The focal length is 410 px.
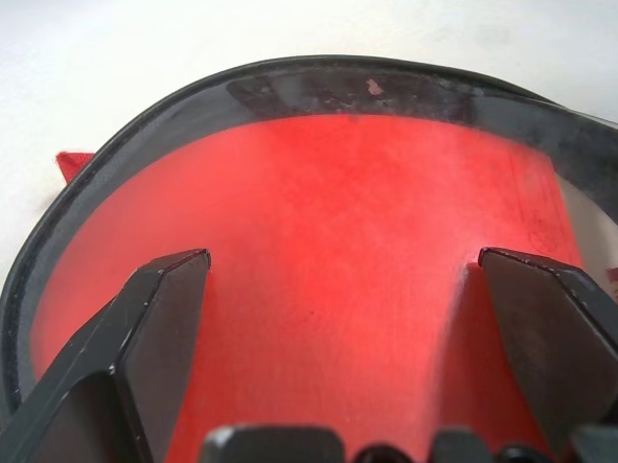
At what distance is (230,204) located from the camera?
0.120 metres

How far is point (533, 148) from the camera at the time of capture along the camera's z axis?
13.2cm

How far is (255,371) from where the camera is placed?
93mm

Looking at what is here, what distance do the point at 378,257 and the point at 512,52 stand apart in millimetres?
123

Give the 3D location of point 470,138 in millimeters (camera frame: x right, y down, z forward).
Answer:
(53, -31, 133)

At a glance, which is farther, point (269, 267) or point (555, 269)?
point (269, 267)

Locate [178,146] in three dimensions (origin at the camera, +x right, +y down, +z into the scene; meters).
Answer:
(-0.042, -0.027, 0.130)

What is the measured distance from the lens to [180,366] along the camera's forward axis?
0.249 ft

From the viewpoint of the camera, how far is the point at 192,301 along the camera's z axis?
0.283ft

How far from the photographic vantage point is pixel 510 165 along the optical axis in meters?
0.128

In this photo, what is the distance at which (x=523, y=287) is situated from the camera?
8.4 centimetres

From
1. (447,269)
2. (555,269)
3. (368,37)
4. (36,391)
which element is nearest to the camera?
(36,391)

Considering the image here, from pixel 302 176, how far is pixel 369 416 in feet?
0.228

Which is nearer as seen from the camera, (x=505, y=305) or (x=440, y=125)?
(x=505, y=305)

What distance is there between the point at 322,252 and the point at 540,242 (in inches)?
2.38

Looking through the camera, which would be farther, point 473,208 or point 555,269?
point 473,208

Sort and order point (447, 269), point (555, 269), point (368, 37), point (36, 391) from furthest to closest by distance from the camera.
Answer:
point (368, 37), point (447, 269), point (555, 269), point (36, 391)

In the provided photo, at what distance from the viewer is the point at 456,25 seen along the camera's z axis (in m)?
0.180

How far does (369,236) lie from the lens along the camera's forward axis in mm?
113

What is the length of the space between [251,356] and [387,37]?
0.482 feet

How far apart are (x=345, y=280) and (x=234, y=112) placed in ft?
0.234

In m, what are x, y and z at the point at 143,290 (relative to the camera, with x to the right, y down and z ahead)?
(-0.028, 0.010, 0.071)

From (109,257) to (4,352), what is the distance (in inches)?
1.17
